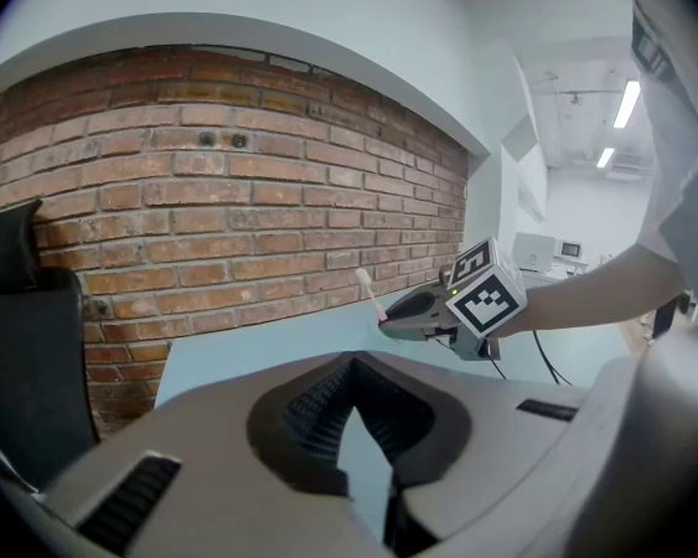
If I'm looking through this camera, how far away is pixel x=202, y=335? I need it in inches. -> 14.3 in
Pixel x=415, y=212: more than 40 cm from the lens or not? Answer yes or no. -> Yes
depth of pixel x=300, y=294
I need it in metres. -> 0.488 m
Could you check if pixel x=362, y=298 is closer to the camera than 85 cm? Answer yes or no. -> Yes
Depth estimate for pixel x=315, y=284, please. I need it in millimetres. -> 506 mm
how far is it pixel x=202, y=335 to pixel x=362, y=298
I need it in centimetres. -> 46.5 cm
